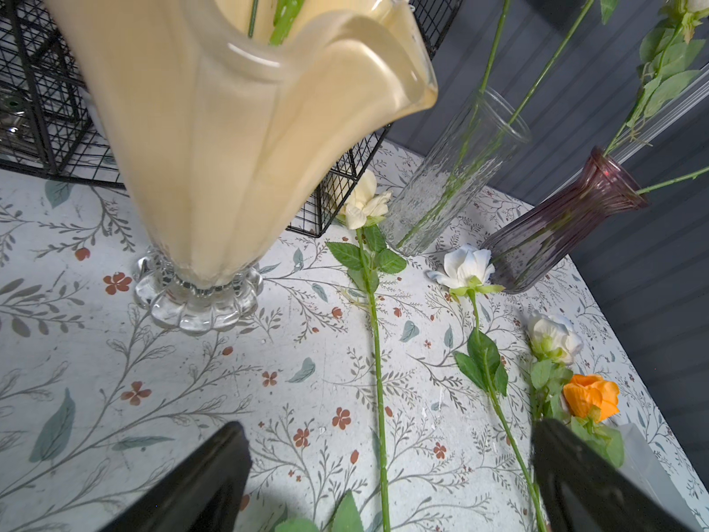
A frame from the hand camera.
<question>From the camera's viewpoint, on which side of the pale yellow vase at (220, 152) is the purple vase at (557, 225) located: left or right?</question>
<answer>right</answer>
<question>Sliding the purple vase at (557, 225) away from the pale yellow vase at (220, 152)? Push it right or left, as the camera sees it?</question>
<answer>right</answer>
